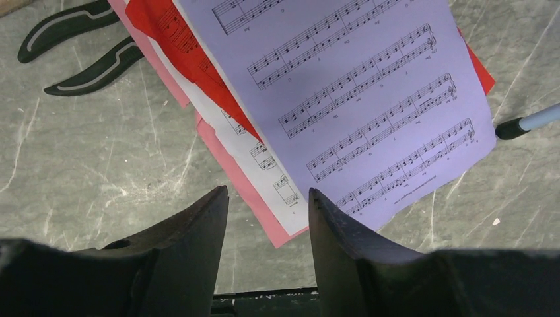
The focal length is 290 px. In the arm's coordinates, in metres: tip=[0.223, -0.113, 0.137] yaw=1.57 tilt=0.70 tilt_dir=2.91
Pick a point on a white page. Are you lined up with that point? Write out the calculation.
White page: at (263, 168)
Going straight down, the gripper lands at: (248, 152)
Gap right in the image ≈ 0.015 m
Gap up in the image ≈ -0.016 m
Image right, in the arm's axes = (cos(yaw), sin(yaw)) = (cos(1.57), sin(1.57)) = (0.001, 1.000)
Image up, in the arm's axes = (-sin(yaw), cos(yaw)) = (-1.000, 0.001)
Move = gap right · image right + gap up · image up = 0.015 · (0.001, 1.000) + (-0.016) · (-1.000, 0.001) = (0.016, 0.015) m
New position = tip + move = (0.223, -0.113) + (0.016, 0.015) = (0.239, -0.098) m
Length of the move = √(0.016² + 0.015²) = 0.022 m
Lined up (within 0.02 m)? 0.022 ≥ 0.02, so no
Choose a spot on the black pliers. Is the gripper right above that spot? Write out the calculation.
Black pliers: at (69, 27)
Going straight down, the gripper lands at: (248, 152)
Gap right in the image ≈ -0.139 m
Gap up in the image ≈ 0.103 m
Image right, in the arm's axes = (cos(yaw), sin(yaw)) = (cos(1.57), sin(1.57)) = (0.001, 1.000)
Image up, in the arm's axes = (-sin(yaw), cos(yaw)) = (-1.000, 0.001)
Move = gap right · image right + gap up · image up = -0.139 · (0.001, 1.000) + 0.103 · (-1.000, 0.001) = (-0.103, -0.139) m
New position = tip + move = (0.223, -0.113) + (-0.103, -0.139) = (0.120, -0.252) m
Length of the move = √((-0.103)² + (-0.139)²) = 0.173 m
Lined up (within 0.02 m)? 0.173 ≥ 0.02, so no
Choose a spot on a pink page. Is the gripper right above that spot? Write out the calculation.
Pink page: at (260, 209)
Going straight down, the gripper lands at: (248, 152)
Gap right in the image ≈ 0.012 m
Gap up in the image ≈ -0.060 m
Image right, in the arm's axes = (cos(yaw), sin(yaw)) = (cos(1.57), sin(1.57)) = (0.001, 1.000)
Image up, in the arm's axes = (-sin(yaw), cos(yaw)) = (-1.000, 0.001)
Move = gap right · image right + gap up · image up = 0.012 · (0.001, 1.000) + (-0.060) · (-1.000, 0.001) = (0.060, 0.012) m
New position = tip + move = (0.223, -0.113) + (0.060, 0.012) = (0.283, -0.101) m
Length of the move = √(0.060² + 0.012²) = 0.061 m
Lined up (within 0.02 m)? 0.061 ≥ 0.02, so no
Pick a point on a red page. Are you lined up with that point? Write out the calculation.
Red page: at (158, 20)
Going straight down, the gripper lands at: (248, 152)
Gap right in the image ≈ -0.069 m
Gap up in the image ≈ 0.108 m
Image right, in the arm's axes = (cos(yaw), sin(yaw)) = (cos(1.57), sin(1.57)) = (0.001, 1.000)
Image up, in the arm's axes = (-sin(yaw), cos(yaw)) = (-1.000, 0.001)
Move = gap right · image right + gap up · image up = -0.069 · (0.001, 1.000) + 0.108 · (-1.000, 0.001) = (-0.108, -0.069) m
New position = tip + move = (0.223, -0.113) + (-0.108, -0.069) = (0.115, -0.182) m
Length of the move = √((-0.108)² + (-0.069)²) = 0.128 m
Lined up (within 0.02 m)? 0.128 ≥ 0.02, so no
